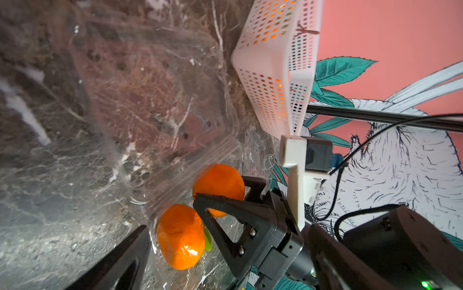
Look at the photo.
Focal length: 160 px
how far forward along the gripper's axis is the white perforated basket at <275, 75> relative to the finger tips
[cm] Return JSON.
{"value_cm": 18.2}
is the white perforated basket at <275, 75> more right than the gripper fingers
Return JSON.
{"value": true}
